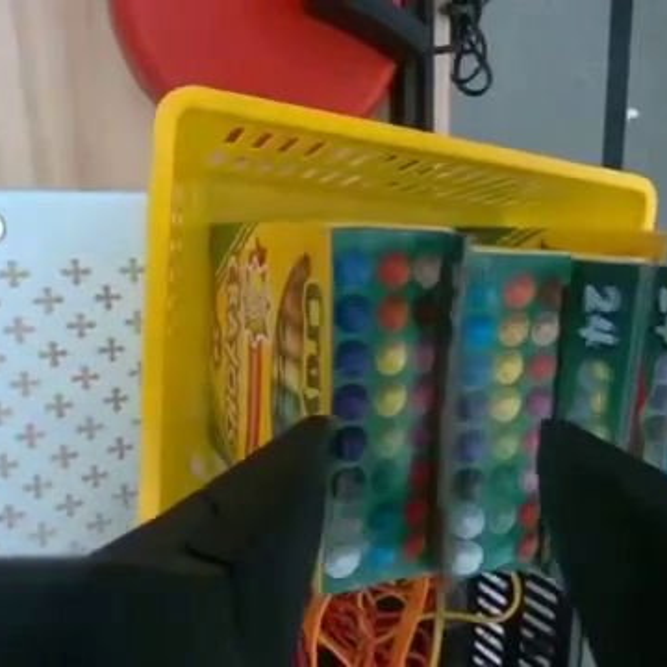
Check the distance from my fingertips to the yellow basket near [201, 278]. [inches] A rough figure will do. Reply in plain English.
The yellow basket near [201, 278] is 3 inches away.
